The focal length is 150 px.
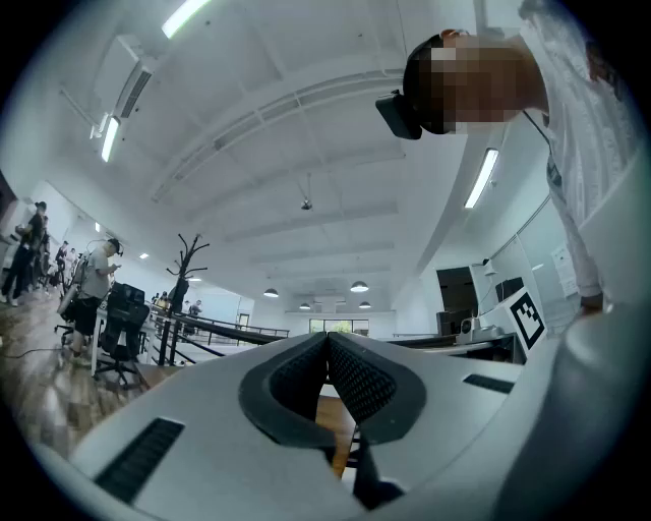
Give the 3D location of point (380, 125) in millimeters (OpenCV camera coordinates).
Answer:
(987, -2357, 2073)

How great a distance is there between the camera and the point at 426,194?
2.05 metres

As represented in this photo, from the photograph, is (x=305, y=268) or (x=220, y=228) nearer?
(x=220, y=228)

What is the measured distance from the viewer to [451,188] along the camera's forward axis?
1356 millimetres

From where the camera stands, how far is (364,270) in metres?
6.49

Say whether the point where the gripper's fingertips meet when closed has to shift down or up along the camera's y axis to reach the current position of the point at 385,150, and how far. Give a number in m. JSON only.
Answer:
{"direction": "up", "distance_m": 2.203}

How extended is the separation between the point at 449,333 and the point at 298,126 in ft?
13.81

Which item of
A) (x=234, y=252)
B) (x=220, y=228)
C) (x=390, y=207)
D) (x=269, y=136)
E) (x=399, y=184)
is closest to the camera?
(x=269, y=136)

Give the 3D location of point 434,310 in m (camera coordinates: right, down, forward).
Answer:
(2.655, 1.207, 3.131)

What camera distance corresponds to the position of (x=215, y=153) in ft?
7.18

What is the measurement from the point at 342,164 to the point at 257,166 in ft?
5.89

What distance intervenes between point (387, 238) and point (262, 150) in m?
4.41

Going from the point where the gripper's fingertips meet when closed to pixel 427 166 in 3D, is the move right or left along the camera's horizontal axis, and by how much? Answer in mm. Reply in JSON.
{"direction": "right", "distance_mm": 1493}

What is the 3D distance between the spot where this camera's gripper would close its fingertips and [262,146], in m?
3.46

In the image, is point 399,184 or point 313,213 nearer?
point 399,184

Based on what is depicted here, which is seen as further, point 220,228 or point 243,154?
point 220,228

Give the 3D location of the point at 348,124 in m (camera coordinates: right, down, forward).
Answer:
(0.415, -2.344, 2.114)

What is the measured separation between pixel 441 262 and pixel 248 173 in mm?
5200

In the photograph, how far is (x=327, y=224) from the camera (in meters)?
4.53

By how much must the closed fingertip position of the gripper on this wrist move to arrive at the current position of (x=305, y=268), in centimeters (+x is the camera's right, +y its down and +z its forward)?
(-83.7, 27.7, 669.1)

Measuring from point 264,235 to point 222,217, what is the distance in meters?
1.53

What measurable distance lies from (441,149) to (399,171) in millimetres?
1676

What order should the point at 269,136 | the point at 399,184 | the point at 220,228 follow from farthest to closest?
the point at 220,228
the point at 399,184
the point at 269,136

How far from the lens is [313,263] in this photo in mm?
6327

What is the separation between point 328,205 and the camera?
3.91 meters

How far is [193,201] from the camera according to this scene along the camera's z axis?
349.3 centimetres

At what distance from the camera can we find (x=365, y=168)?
2874 millimetres
